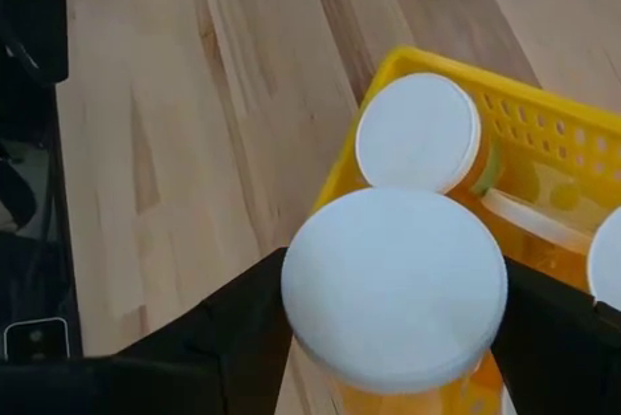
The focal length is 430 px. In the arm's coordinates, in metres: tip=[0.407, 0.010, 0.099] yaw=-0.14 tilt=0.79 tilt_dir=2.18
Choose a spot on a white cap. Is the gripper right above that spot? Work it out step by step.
White cap: at (393, 276)
Where the gripper would land: (392, 263)
Gap right in the image ≈ 0.013 m
Gap up in the image ≈ -0.003 m
Image right, in the arm's axes = (cos(yaw), sin(yaw)) = (cos(-0.14), sin(-0.14)) = (0.990, -0.140)
Image up, in the arm's axes = (-sin(yaw), cos(yaw)) = (0.140, 0.990)
Move = gap right * image right + gap up * image up = 0.013 * (0.990, -0.140) + (-0.003) * (0.140, 0.990) = (0.012, -0.005) m
Target = tip + move = (0.407, 0.010) + (0.012, -0.005) = (0.419, 0.005) m
Distance to move = sqrt(0.012^2 + (-0.005)^2) = 0.013 m
Lined up (within 0.02 m)? 0.013 < 0.02, so yes
